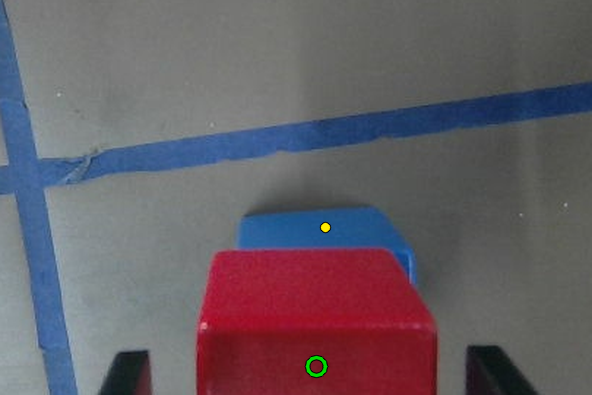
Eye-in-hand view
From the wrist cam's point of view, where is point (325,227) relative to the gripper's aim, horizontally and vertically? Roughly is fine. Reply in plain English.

You'd go 0.01 m right and 0.02 m up.

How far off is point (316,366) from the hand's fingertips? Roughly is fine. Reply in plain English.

The fingertips are 0.02 m from point (316,366).

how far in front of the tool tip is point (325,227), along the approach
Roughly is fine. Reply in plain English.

Around 0.06 m forward.

